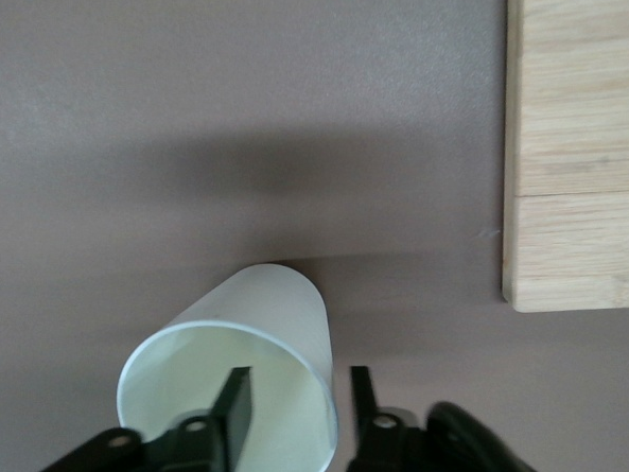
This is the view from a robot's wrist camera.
How far is the board from me, looking through this camera (cm)? A rough figure will do. Write 'n/a' for anything that's not in the picture. Roughly 16 centimeters.
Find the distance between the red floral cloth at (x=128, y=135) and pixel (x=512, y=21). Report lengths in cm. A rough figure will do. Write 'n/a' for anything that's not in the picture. n/a
